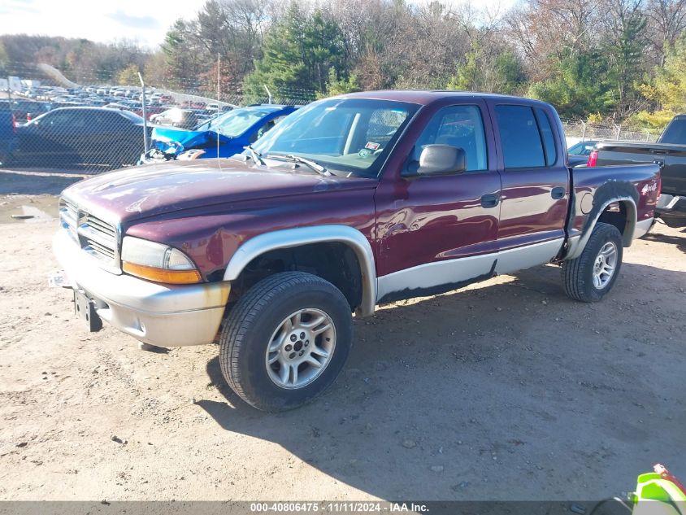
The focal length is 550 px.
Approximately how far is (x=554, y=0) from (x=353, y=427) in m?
42.3

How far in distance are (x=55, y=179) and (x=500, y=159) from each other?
430 inches

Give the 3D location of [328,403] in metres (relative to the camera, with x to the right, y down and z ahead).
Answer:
(-0.09, 0.95, 3.54)

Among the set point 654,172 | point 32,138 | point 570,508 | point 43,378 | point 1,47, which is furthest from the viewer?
point 1,47

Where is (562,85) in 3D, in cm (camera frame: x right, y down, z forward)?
(1261, -988, 3146)

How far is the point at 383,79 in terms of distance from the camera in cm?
3553

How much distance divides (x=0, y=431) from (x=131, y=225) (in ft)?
4.68

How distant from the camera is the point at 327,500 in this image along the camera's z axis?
270cm

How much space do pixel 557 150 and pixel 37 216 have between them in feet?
25.2

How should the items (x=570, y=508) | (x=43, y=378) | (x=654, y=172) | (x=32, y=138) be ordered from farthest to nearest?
(x=32, y=138) > (x=654, y=172) > (x=43, y=378) > (x=570, y=508)

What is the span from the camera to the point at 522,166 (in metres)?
4.56

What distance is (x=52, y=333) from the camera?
431 centimetres

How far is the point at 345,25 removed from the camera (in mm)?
40438

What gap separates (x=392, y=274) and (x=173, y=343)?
152 cm

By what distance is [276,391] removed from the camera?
3.29 m

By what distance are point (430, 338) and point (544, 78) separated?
34106mm

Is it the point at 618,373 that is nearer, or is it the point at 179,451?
the point at 179,451

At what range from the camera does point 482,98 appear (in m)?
4.38

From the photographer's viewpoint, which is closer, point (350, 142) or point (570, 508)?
point (570, 508)

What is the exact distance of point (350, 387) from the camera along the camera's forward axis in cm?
374

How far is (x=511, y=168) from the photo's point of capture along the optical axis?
446 cm

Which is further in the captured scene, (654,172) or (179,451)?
(654,172)

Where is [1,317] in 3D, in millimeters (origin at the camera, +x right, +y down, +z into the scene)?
(-2833, 499, 4549)
